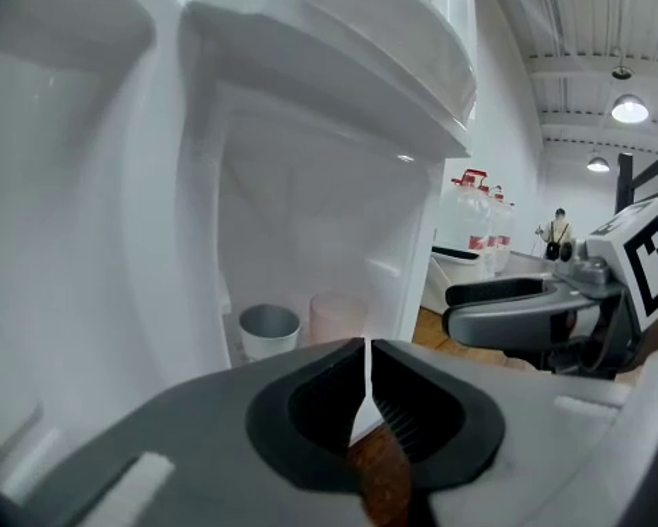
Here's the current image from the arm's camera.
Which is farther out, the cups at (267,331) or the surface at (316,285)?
the surface at (316,285)
